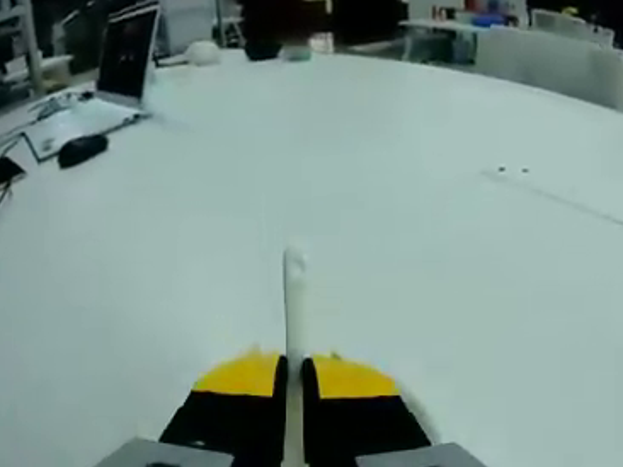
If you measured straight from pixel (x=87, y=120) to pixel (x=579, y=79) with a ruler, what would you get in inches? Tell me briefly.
Close to 51.0 inches.
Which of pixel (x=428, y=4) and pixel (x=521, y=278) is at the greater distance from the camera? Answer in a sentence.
Pixel (x=428, y=4) is further away.
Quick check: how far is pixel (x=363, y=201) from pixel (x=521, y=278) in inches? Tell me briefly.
Roughly 7.1 inches.
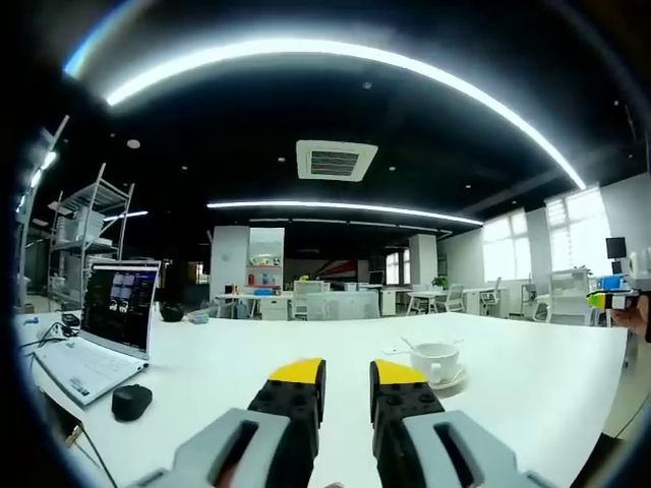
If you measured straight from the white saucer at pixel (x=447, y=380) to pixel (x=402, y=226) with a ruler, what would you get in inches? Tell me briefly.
Close to 229.2 inches.
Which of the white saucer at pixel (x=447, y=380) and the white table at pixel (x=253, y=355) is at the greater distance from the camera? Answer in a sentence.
The white table is further away.
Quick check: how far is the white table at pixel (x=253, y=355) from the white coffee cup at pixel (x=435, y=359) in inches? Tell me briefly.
Roughly 18.6 inches.
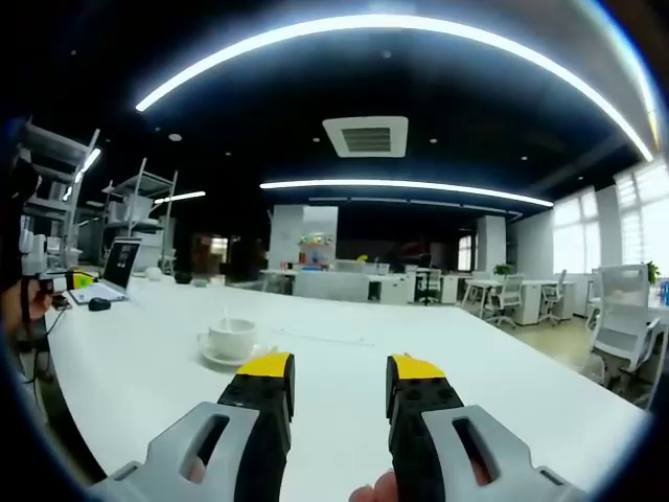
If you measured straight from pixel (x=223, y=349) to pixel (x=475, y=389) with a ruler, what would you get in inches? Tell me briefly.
Close to 18.2 inches.
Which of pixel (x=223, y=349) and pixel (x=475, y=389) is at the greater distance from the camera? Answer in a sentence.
Pixel (x=223, y=349) is further away.
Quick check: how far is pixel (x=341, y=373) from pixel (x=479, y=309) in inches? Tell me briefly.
Roughly 179.7 inches.
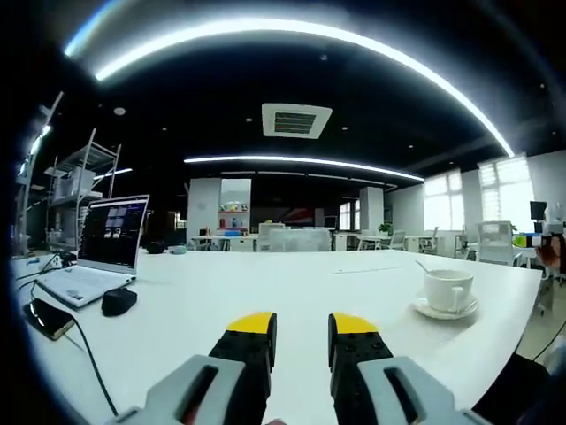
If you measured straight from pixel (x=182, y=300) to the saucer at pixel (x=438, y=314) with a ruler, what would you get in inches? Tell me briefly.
Close to 19.1 inches.
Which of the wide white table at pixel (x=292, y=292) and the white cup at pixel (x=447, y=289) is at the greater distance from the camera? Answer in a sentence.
The wide white table is further away.
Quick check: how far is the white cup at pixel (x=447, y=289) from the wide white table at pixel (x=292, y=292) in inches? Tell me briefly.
Roughly 13.2 inches.
